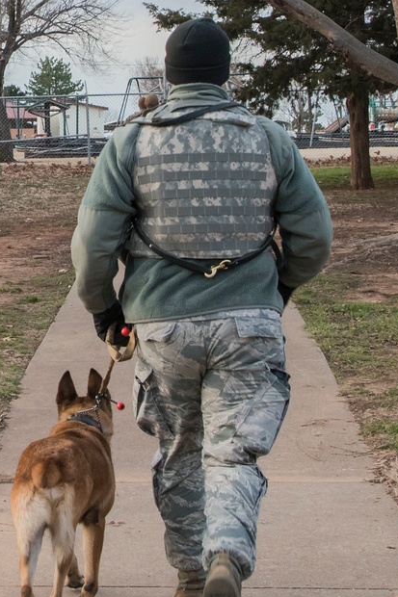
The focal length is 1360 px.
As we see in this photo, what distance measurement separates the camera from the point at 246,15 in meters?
26.1

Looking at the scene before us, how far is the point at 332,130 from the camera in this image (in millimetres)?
58562

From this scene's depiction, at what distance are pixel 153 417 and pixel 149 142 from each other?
88 centimetres

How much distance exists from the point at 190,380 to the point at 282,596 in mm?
1121

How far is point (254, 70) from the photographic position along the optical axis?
26.3 m

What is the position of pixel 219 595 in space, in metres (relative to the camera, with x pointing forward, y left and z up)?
(3.73, -0.05, -0.80)

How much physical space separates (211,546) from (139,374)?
0.66 m

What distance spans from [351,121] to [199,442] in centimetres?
2356

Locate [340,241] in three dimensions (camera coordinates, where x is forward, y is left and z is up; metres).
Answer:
(17.69, -1.84, 0.75)

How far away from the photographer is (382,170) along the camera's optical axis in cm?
3369

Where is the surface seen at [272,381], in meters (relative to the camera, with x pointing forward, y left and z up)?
(4.21, -0.23, -0.26)

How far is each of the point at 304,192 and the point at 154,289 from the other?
56 cm

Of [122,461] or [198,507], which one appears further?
[122,461]

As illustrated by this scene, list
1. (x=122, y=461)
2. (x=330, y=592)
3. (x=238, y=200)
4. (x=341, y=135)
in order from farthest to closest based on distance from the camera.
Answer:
(x=341, y=135)
(x=122, y=461)
(x=330, y=592)
(x=238, y=200)

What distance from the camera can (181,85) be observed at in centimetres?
434

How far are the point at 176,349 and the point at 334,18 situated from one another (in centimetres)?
2132

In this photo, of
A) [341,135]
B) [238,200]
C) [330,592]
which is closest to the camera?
[238,200]

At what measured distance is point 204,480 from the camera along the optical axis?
4279 millimetres

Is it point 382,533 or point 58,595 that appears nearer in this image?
point 58,595

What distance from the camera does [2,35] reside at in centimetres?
5422

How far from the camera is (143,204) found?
4238 mm

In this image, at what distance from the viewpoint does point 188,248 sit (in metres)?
4.18

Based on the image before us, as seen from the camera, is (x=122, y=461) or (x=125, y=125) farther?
(x=122, y=461)
